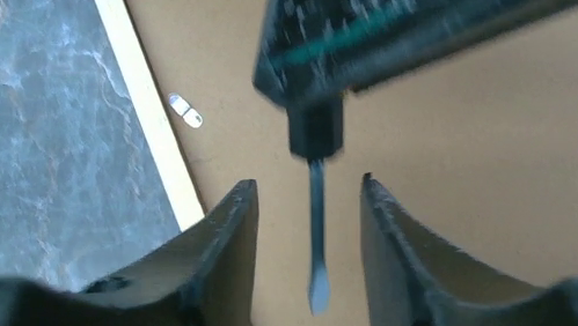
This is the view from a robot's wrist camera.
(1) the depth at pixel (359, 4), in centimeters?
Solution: 8.4 centimeters
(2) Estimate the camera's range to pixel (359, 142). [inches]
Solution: 11.3 inches
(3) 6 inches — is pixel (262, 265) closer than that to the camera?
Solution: no
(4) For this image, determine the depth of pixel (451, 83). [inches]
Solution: 11.5 inches
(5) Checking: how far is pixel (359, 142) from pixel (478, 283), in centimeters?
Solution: 21.7 centimeters
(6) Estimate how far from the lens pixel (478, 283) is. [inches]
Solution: 2.9 inches
